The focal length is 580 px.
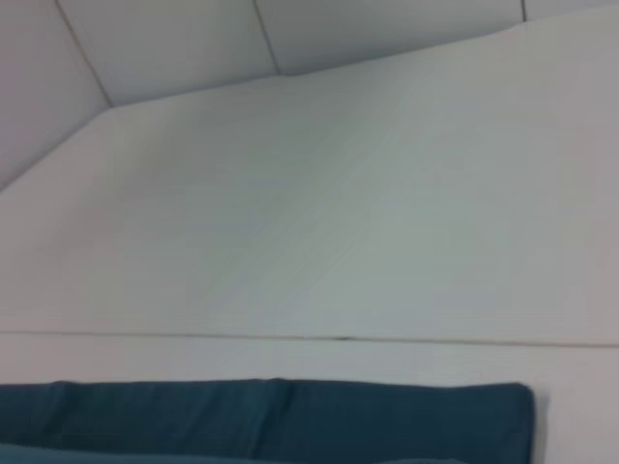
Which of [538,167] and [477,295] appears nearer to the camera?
[477,295]

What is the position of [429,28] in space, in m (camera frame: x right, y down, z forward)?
(0.160, -0.289, 0.831)

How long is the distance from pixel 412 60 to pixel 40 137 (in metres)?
0.63

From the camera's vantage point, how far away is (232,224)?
23.81 inches

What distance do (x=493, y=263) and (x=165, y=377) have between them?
0.26 m

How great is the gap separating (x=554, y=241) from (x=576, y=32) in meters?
0.41

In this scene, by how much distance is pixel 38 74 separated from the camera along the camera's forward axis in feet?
3.27

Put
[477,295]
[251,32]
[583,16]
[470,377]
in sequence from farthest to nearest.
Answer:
[251,32], [583,16], [477,295], [470,377]

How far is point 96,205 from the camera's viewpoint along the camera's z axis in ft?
2.50

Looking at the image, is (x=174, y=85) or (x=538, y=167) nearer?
(x=538, y=167)

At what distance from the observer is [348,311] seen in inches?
17.20

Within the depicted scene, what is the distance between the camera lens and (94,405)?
0.44 meters

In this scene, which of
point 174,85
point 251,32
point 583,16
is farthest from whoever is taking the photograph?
point 174,85

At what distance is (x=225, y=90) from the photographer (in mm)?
995

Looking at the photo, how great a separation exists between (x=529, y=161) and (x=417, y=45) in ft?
1.28

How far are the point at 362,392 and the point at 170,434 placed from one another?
132 millimetres

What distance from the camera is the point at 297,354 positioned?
0.42 metres

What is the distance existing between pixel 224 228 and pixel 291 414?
26.9 cm

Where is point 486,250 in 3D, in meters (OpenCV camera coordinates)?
(0.128, 0.013, 0.443)

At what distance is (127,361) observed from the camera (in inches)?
18.63

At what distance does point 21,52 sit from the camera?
3.191 feet

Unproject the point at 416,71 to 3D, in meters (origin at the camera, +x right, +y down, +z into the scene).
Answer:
(0.135, -0.218, 0.788)

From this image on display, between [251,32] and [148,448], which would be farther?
[251,32]
